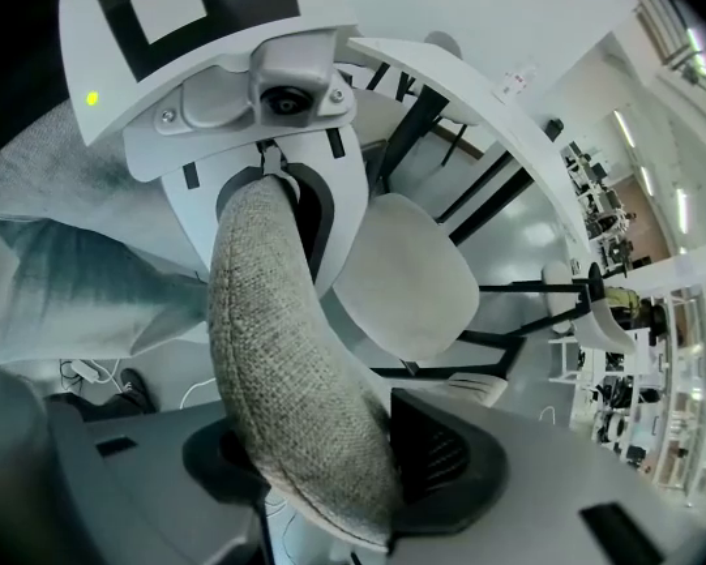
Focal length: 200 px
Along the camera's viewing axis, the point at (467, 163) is 144.5 centimetres out.
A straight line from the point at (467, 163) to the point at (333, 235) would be 197.9 centimetres long.
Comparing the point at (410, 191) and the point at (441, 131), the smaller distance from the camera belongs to the point at (410, 191).
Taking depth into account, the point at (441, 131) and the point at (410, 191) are 83.3 centimetres apart.
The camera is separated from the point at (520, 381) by 103.9 centimetres.
